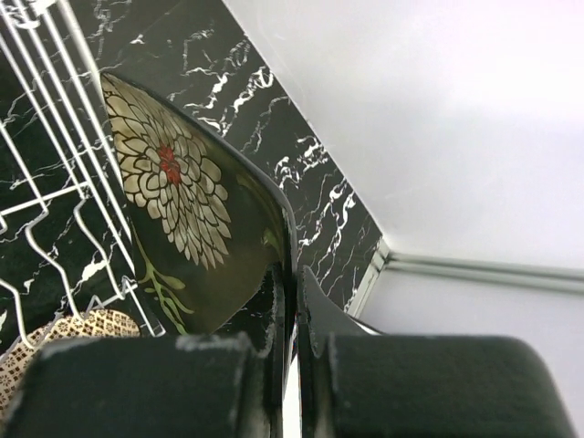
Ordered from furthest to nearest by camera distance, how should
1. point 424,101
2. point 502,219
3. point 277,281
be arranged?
point 502,219
point 424,101
point 277,281

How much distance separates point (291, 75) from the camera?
49.8 cm

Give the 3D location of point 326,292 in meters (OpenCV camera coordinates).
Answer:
(0.051, 0.115, 0.595)

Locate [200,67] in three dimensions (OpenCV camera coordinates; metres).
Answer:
(-0.115, -0.189, 0.430)

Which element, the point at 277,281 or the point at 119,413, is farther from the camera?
the point at 277,281

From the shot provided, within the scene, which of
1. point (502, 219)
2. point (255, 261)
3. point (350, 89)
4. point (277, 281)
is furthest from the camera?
point (502, 219)

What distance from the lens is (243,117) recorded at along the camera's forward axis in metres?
0.47

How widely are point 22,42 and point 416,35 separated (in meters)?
0.37

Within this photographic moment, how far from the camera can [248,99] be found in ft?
1.57

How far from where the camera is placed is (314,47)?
443mm

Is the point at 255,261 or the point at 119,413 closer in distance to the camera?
the point at 119,413

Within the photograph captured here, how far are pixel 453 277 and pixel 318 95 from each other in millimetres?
417

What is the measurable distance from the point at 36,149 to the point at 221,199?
25.9 cm

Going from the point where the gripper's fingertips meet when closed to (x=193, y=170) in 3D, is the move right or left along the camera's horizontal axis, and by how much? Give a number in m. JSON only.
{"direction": "left", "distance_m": 0.048}

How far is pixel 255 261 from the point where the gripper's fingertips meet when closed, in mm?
20

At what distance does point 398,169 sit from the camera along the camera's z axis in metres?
0.55

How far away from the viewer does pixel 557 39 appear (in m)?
0.31

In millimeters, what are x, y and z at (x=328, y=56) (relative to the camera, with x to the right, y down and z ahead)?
(40, -207, 442)

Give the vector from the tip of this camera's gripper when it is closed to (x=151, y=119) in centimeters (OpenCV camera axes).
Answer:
(-7.5, -7.4, 3.9)

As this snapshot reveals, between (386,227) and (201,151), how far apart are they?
1.891 feet

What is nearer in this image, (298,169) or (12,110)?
(12,110)

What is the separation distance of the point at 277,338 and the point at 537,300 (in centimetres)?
62.5

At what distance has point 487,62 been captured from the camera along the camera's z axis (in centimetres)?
35.4

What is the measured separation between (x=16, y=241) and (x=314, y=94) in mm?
390

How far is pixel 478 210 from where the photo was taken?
1.741 ft

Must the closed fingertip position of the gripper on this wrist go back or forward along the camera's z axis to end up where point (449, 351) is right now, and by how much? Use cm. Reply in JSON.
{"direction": "back", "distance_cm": 11.7}

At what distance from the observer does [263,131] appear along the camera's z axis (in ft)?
1.63
